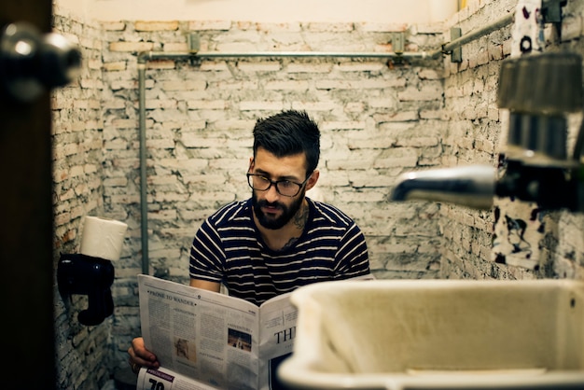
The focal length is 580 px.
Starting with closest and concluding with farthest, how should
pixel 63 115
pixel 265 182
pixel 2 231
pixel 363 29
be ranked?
pixel 2 231, pixel 265 182, pixel 63 115, pixel 363 29

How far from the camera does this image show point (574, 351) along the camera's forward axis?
1106 millimetres

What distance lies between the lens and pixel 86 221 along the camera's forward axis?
2410mm

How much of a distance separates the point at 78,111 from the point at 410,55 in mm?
1692

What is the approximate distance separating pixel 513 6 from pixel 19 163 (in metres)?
1.86

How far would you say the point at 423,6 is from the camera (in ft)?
10.2

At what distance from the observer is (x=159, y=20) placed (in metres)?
3.12

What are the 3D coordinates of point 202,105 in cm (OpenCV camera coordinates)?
(-48, -48, 312)

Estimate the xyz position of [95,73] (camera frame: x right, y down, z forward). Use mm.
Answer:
(-1020, -632, 2994)

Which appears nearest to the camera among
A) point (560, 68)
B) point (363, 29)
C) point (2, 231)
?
point (2, 231)

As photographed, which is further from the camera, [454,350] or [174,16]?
[174,16]

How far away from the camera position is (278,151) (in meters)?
2.01

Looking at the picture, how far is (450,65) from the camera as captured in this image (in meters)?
2.96

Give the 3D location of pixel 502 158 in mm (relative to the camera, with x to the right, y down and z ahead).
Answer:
(556, -97, 1524)

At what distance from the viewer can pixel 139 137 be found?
3.14 m

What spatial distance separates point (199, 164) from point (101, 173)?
53 cm

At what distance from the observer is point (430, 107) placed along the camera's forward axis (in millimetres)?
3115

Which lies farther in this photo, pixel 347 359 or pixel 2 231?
pixel 347 359

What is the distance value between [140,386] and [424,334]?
3.31ft

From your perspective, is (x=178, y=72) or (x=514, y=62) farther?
(x=178, y=72)

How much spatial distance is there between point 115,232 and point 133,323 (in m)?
1.02

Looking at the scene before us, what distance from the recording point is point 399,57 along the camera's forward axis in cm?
304

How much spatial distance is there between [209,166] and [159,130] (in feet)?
1.11
